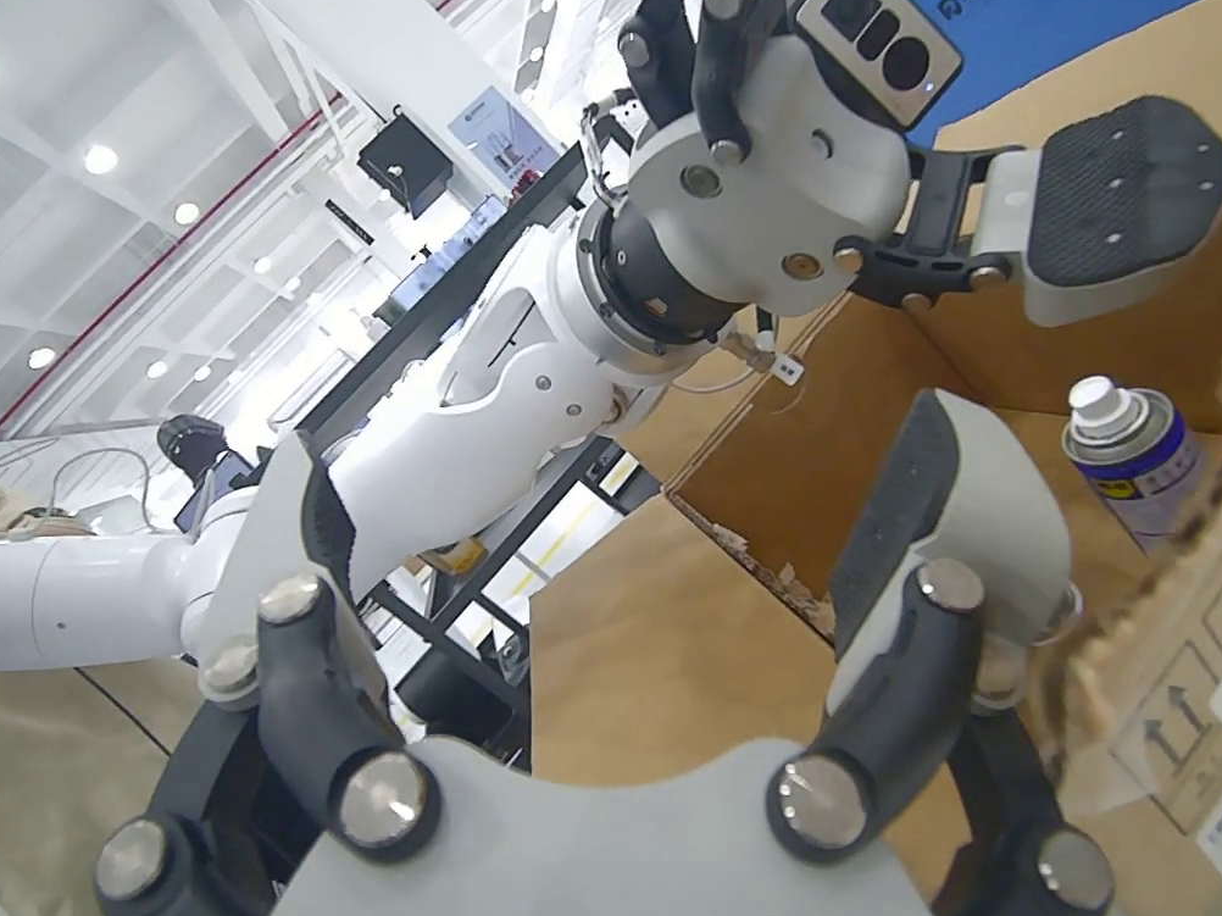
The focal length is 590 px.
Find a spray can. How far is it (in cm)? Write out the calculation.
Position in the image: (1129, 460)
Edges: (1090, 487), (1182, 414)
Apparent size = √((1182 - 1090)² + (487 - 414)²) = 117 px
Real size ≈ 4.6 cm
Depth = focal length · real size / apparent size = 590 · 4.6 / 117 = 23.2 cm
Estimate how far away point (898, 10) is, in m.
0.191
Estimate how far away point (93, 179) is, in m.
3.948
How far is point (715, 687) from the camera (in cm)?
22.5
